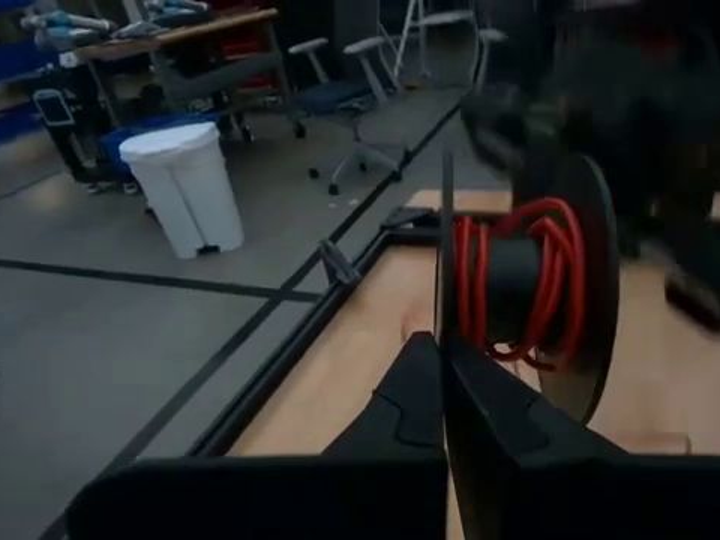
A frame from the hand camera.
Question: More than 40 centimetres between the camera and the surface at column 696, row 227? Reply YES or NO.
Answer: NO.

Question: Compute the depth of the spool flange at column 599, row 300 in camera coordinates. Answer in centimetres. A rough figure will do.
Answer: 11

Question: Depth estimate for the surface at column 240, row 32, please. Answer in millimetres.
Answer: 3563

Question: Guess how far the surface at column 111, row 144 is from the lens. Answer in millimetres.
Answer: 2908

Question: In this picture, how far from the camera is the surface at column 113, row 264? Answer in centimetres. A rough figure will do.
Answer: 272

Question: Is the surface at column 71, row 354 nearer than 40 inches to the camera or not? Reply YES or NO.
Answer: NO.

